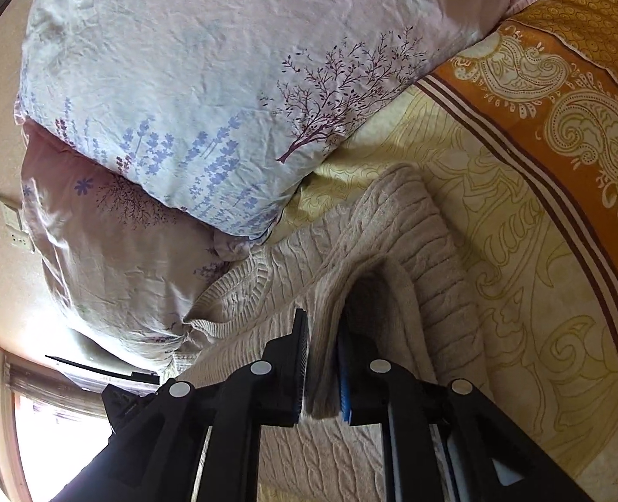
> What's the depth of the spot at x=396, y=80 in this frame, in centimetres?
Somewhere near 14.7 centimetres.
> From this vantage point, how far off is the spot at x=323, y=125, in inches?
I'd estimate 6.9 inches.
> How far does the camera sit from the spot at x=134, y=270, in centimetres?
Somewhere near 28.3 centimetres.
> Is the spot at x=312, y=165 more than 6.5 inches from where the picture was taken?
Yes.
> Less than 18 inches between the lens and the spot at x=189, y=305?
Yes.
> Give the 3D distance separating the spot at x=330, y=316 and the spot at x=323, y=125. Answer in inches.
Roughly 5.5 inches in a straight line.
